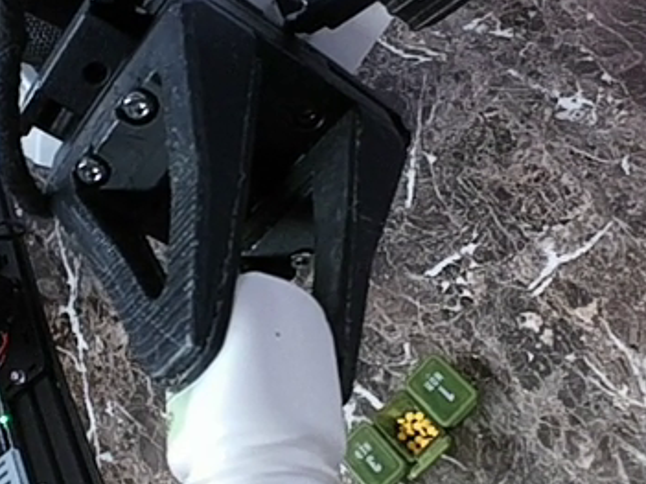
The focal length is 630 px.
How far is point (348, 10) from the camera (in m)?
0.15
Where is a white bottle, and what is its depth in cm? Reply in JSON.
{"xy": [260, 431], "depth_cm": 8.8}
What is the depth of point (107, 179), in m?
0.15
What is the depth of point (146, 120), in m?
0.14
